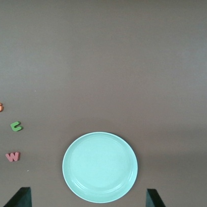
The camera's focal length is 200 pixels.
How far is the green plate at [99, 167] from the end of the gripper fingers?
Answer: 375 mm.
